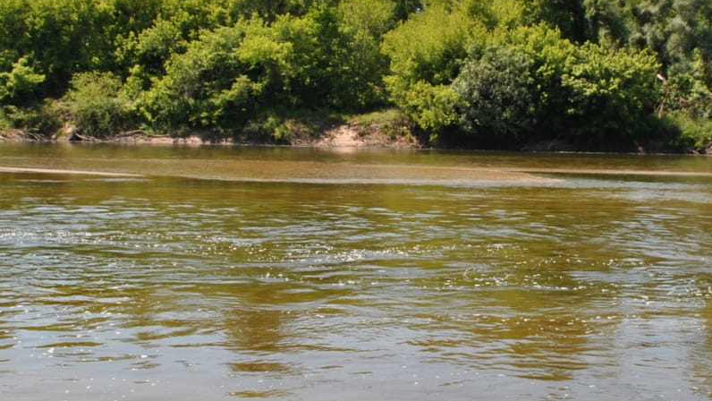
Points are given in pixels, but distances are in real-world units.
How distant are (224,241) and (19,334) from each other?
8.06 meters

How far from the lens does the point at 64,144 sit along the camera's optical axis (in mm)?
75846

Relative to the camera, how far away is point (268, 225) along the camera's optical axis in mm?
21896

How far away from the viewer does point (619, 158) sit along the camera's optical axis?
195 feet

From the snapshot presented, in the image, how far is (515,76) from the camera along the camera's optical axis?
235 feet

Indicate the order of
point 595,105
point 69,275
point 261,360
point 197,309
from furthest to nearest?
point 595,105
point 69,275
point 197,309
point 261,360

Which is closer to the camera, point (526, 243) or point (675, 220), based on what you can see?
point (526, 243)

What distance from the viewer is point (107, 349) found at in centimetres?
1049

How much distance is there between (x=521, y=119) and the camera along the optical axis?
238 feet

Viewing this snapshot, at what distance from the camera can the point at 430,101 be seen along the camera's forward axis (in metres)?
75.2

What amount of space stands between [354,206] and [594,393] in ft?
59.4

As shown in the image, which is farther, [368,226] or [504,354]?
[368,226]

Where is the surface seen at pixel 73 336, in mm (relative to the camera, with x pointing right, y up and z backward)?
(-2974, -1433, -11119)

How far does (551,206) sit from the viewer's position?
89.6 ft

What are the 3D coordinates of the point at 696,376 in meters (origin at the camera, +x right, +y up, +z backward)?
(3.21, -1.66, -9.39)

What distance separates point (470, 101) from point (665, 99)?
14971 millimetres

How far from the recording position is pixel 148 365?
9.82 m

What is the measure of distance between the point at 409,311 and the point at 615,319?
2.53 metres

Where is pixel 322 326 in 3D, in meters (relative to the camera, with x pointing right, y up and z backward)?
(-0.37, -1.43, -11.70)

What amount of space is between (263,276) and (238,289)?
117cm

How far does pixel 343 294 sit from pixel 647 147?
6137 cm

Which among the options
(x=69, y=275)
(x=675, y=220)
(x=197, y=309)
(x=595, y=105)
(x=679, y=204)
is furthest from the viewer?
(x=595, y=105)
